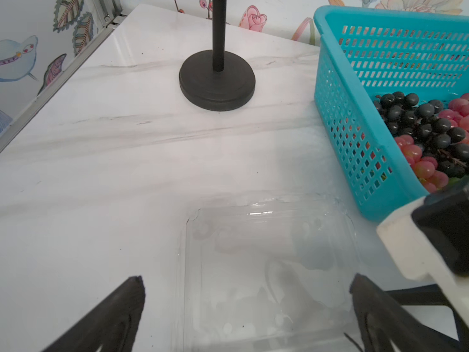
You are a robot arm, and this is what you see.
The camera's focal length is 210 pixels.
How big is the gap between the gripper tips and the black stand located at (x=216, y=74)? Reply in plain English.
About 271 millimeters straight-line.
gripper has to go right for the teal basket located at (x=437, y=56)? Write 1 for yes and 0 for no.
1
Along the line the hand is pointing, how far ahead of the fingertips does the teal basket lie? Reply in plain English.
299 millimeters or so.
how far up or down should you move the gripper, in its own frame, to line up on the teal basket? Reply in plain English.
Approximately 83 millimeters up.
